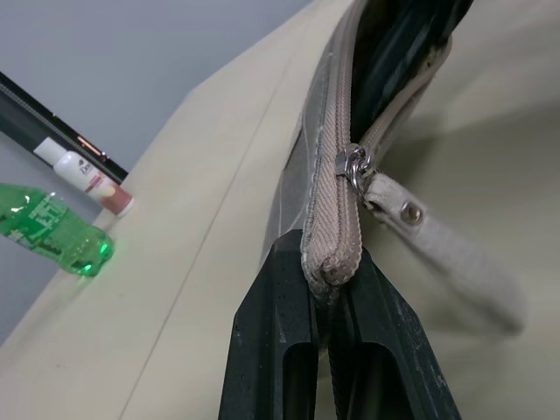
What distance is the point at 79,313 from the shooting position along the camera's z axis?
38.1cm

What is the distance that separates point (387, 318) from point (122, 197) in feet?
1.701

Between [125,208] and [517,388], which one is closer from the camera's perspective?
[517,388]

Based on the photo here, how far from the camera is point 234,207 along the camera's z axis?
298 millimetres

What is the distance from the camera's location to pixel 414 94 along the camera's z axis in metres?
0.121

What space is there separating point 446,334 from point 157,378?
18.2 cm

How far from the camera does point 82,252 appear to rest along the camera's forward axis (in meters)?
0.413

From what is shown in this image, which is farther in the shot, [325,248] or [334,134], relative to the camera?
[334,134]

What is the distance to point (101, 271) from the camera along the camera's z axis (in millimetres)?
423

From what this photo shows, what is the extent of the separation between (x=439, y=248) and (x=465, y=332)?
0.051 m

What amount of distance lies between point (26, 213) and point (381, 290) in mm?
426

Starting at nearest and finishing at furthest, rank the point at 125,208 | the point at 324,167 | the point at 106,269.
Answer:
1. the point at 324,167
2. the point at 106,269
3. the point at 125,208

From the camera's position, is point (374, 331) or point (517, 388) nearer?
point (374, 331)

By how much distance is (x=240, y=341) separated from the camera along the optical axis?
62 millimetres

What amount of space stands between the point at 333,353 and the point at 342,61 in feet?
0.270

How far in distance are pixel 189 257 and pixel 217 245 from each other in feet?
0.115

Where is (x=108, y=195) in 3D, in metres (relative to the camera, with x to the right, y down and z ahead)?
(-0.247, -0.023, 0.501)

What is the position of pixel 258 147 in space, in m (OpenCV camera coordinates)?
(-0.021, -0.064, 0.349)

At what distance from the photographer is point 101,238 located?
0.434 m

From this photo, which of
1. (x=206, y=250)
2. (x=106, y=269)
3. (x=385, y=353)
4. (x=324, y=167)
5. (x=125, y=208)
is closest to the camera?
(x=385, y=353)

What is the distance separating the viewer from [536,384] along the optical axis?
0.304ft

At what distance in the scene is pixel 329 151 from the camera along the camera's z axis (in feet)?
0.280

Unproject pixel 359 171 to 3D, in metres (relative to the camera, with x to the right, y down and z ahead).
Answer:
(0.018, -0.009, 0.080)
